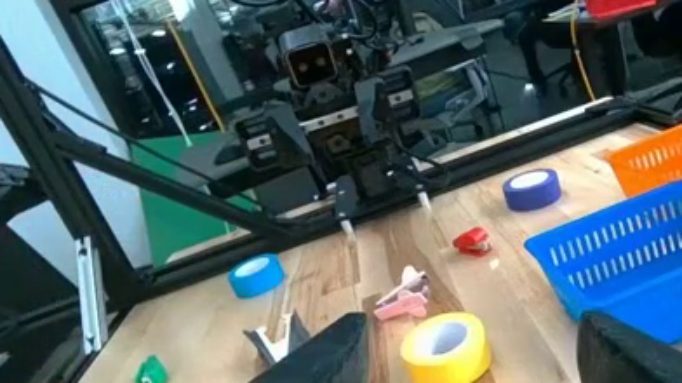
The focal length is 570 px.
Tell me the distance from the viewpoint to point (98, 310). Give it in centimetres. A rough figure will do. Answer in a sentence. The camera is 73 cm from point (98, 310).
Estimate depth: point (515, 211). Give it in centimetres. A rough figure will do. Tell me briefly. Depth: 60 cm.
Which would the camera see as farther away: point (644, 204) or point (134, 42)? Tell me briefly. Probably point (134, 42).
